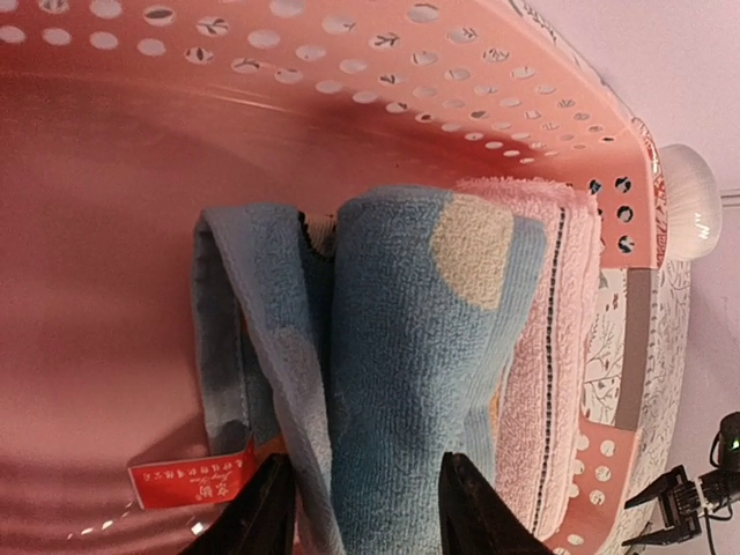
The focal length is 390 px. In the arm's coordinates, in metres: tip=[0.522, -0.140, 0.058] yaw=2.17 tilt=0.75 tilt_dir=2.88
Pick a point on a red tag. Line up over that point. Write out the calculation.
Red tag: at (212, 479)
Going straight down, the gripper lands at: (356, 464)
Gap right in the picture ≈ -0.031 m
Gap up in the picture ≈ -0.019 m
Picture right, in the arm's axes = (cos(yaw), sin(yaw)) = (cos(2.17), sin(2.17)) = (-0.564, 0.826)
Picture up, in the arm's axes = (-sin(yaw), cos(yaw)) = (-0.826, -0.564)
Move = gap right * picture right + gap up * picture up = -0.031 * (-0.564, 0.826) + (-0.019) * (-0.826, -0.564) = (0.033, -0.015) m
New position = tip + move = (0.522, -0.140) + (0.033, -0.015) = (0.555, -0.155) m
Length of the move = sqrt(0.033^2 + (-0.015)^2) = 0.036 m
Lined up already (within 0.02 m)? 0.036 >= 0.02, so no
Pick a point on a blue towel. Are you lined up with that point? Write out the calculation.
Blue towel: at (437, 268)
Going straight down, the gripper lands at: (356, 464)
Gap right in the picture ≈ 0.019 m
Gap up in the picture ≈ 0.052 m
Picture right, in the arm's axes = (cos(yaw), sin(yaw)) = (cos(2.17), sin(2.17)) = (-0.564, 0.826)
Picture up, in the arm's axes = (-sin(yaw), cos(yaw)) = (-0.826, -0.564)
Move = gap right * picture right + gap up * picture up = 0.019 * (-0.564, 0.826) + 0.052 * (-0.826, -0.564) = (-0.054, -0.014) m
New position = tip + move = (0.522, -0.140) + (-0.054, -0.014) = (0.468, -0.154) m
Length of the move = sqrt((-0.054)^2 + (-0.014)^2) = 0.056 m
Lined up (within 0.02 m)? 0.056 >= 0.02, so no
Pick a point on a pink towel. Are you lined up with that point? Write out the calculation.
Pink towel: at (535, 409)
Going straight down, the gripper lands at: (356, 464)
Gap right in the picture ≈ 0.076 m
Gap up in the picture ≈ -0.001 m
Picture right, in the arm's axes = (cos(yaw), sin(yaw)) = (cos(2.17), sin(2.17)) = (-0.564, 0.826)
Picture up, in the arm's axes = (-sin(yaw), cos(yaw)) = (-0.826, -0.564)
Move = gap right * picture right + gap up * picture up = 0.076 * (-0.564, 0.826) + (-0.001) * (-0.826, -0.564) = (-0.042, 0.063) m
New position = tip + move = (0.522, -0.140) + (-0.042, 0.063) = (0.480, -0.077) m
Length of the move = sqrt((-0.042)^2 + 0.063^2) = 0.076 m
Lined up (within 0.02 m)? 0.076 >= 0.02, so no
